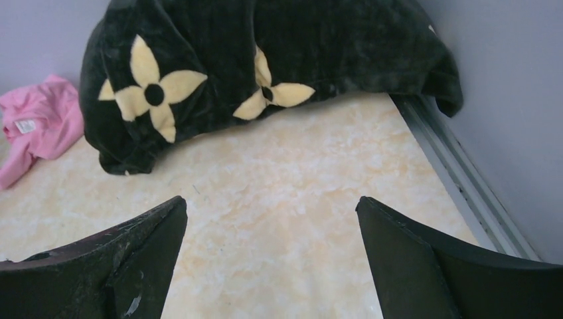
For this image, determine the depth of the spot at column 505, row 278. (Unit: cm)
5.4 centimetres
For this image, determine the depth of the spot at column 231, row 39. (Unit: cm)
42.4 centimetres
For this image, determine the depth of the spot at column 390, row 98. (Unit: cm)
50.9 centimetres
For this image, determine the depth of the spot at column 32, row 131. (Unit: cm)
57.3 centimetres
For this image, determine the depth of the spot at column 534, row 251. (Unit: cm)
36.9 centimetres
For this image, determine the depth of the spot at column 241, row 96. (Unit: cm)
46.1 centimetres
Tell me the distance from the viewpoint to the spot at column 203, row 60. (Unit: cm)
44.0 centimetres
